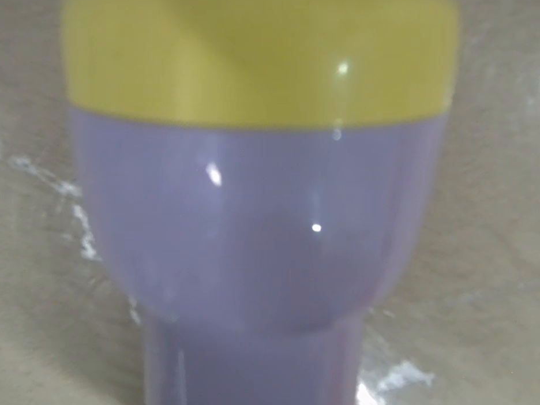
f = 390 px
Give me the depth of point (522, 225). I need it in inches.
approximately 3.1 in
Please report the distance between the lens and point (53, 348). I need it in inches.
approximately 3.3 in
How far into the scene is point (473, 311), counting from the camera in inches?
approximately 3.3 in
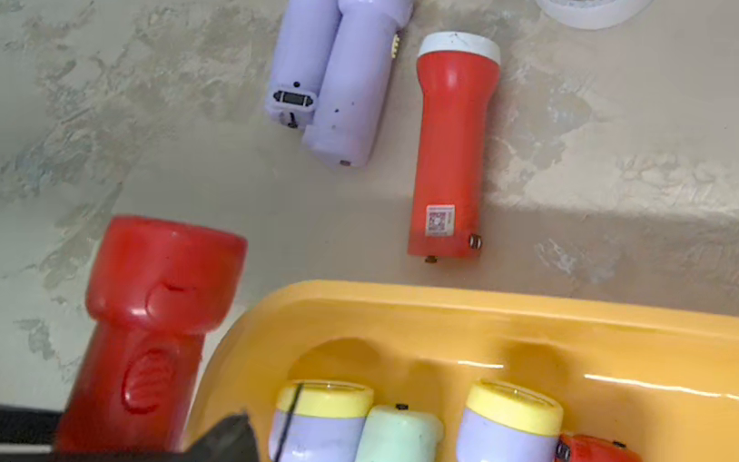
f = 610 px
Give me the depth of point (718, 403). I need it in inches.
approximately 10.7 in
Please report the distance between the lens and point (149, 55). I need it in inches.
approximately 20.2 in
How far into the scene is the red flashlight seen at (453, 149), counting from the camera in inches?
approximately 13.3 in
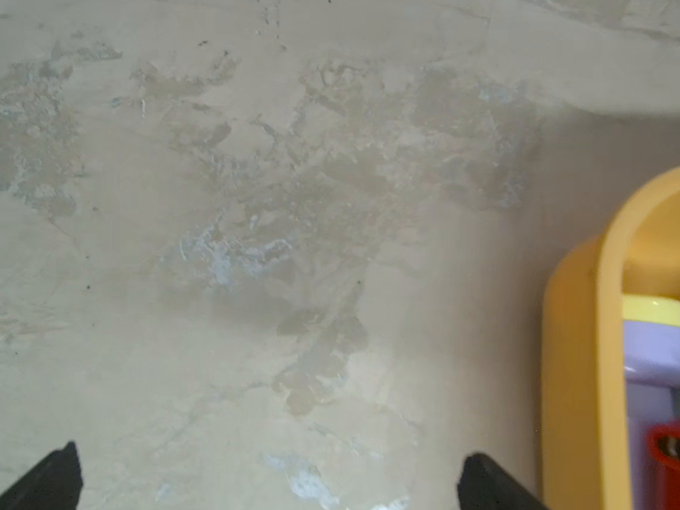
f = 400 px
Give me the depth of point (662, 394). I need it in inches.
approximately 7.3 in
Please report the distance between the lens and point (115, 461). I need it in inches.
approximately 7.7 in
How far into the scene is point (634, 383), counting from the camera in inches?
approximately 7.3 in
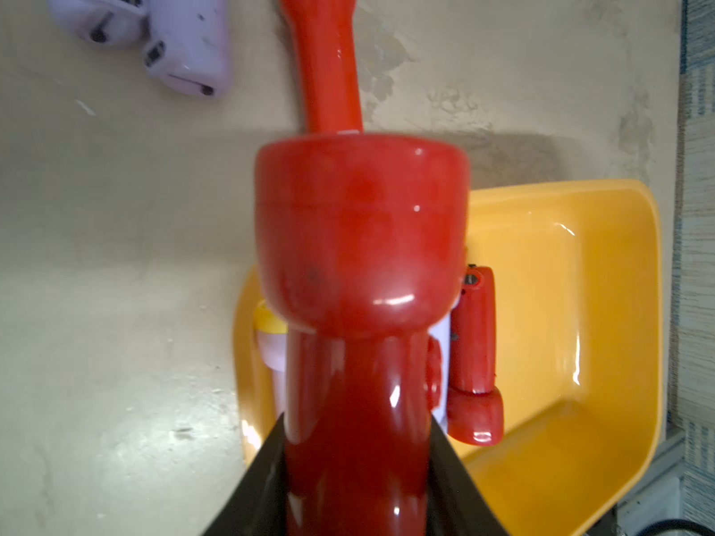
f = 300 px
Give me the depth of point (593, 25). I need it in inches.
approximately 12.0 in
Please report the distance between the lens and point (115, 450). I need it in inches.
approximately 6.6 in
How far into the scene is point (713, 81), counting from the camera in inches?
approximately 16.2 in
